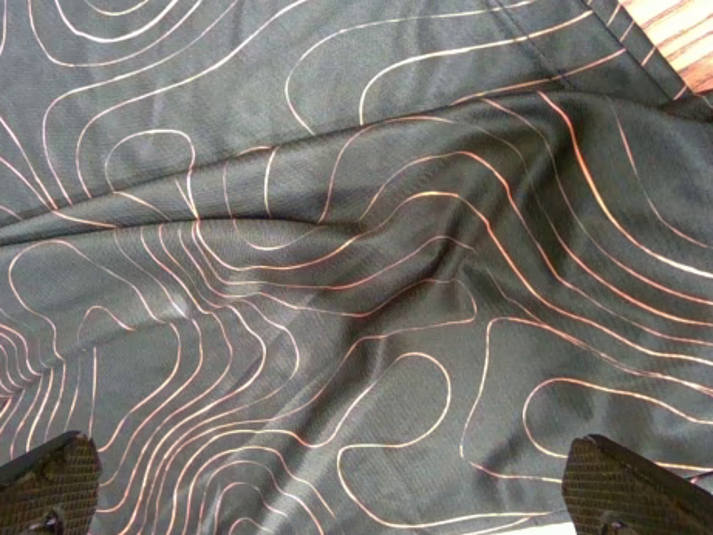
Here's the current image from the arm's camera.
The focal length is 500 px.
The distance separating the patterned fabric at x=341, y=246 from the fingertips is 111 millimeters.
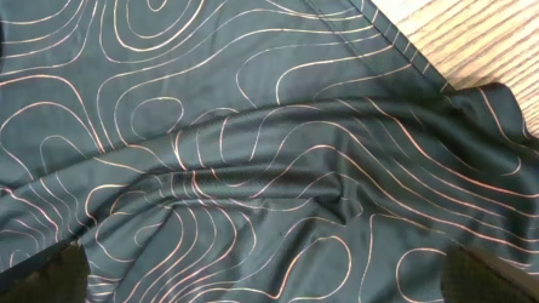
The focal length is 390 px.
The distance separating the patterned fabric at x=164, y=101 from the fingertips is 198 millimeters.
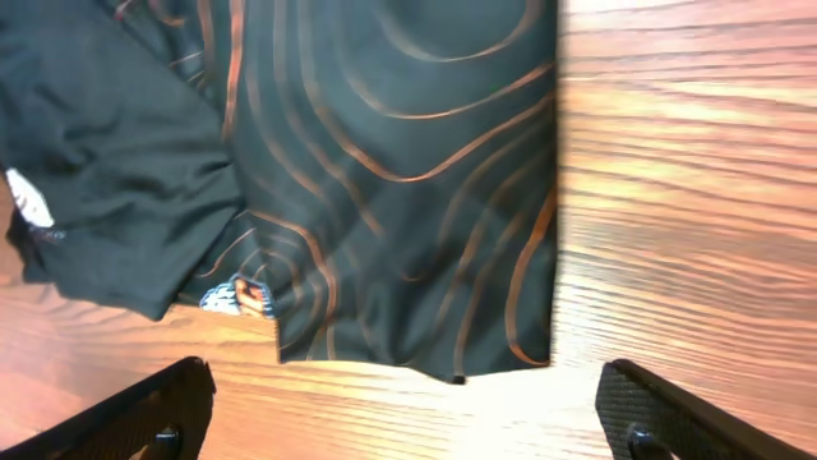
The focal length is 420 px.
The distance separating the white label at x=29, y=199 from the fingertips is 302 millimeters.
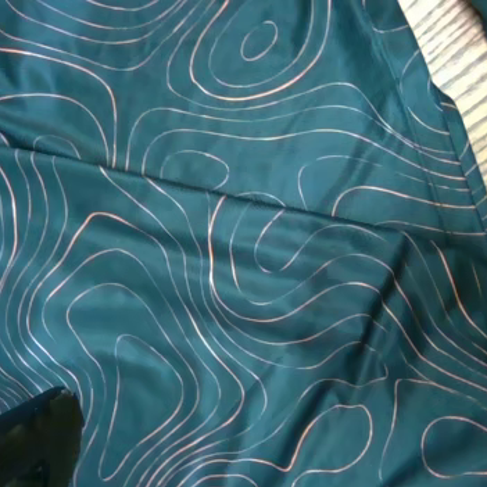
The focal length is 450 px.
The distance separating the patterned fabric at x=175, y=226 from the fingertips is 208 millimeters.
